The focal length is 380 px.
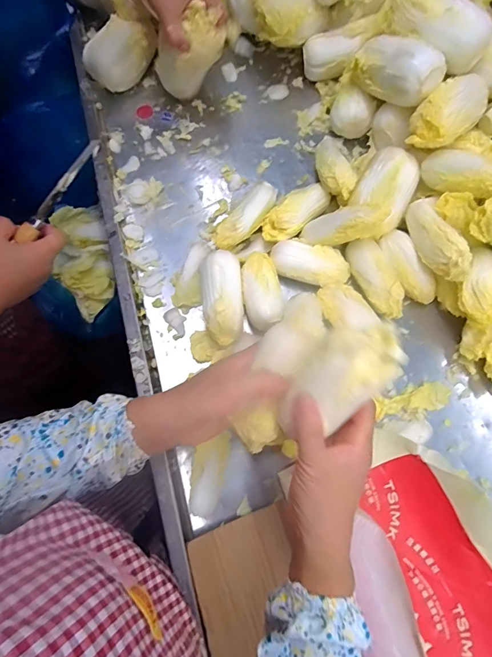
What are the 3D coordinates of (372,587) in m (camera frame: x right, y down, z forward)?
(0.132, 0.268, 0.395)

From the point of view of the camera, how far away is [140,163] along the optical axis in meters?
0.620

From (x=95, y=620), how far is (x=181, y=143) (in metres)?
0.630

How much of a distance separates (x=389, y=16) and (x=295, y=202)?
28.6cm

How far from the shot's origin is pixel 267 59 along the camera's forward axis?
27.60 inches

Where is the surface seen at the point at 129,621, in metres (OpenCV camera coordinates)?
(-0.072, 0.180, 0.233)

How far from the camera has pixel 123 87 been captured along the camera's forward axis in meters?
0.659

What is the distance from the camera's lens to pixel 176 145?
631 millimetres

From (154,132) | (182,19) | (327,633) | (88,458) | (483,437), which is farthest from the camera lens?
(154,132)

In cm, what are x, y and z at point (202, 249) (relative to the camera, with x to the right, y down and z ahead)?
(-6.3, -11.4, 55.0)

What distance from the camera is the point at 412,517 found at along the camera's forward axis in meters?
0.442

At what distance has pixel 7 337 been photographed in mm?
506

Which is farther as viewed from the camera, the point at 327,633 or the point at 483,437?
the point at 483,437

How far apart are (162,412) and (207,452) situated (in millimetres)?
179

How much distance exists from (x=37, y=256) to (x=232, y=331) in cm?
23.8

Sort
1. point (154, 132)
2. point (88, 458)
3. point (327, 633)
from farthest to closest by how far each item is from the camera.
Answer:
point (154, 132), point (88, 458), point (327, 633)

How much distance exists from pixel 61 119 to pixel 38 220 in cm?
38.2

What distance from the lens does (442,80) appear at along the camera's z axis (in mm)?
521

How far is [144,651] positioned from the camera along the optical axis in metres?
0.230

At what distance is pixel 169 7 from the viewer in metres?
0.527

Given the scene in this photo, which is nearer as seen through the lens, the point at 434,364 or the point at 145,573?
the point at 145,573

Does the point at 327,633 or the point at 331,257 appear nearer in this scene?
the point at 327,633

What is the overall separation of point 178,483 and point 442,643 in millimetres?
340
